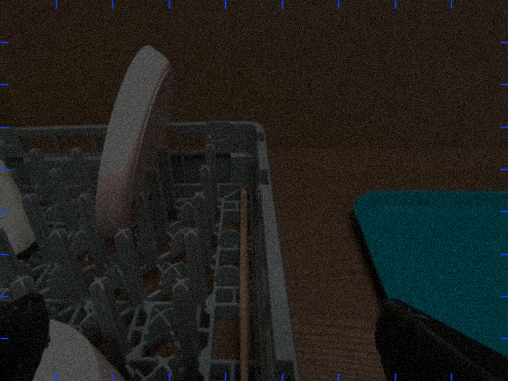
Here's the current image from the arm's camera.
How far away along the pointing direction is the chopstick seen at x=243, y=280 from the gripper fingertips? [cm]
About 16.1 centimetres
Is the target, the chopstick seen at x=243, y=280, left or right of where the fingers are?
Right
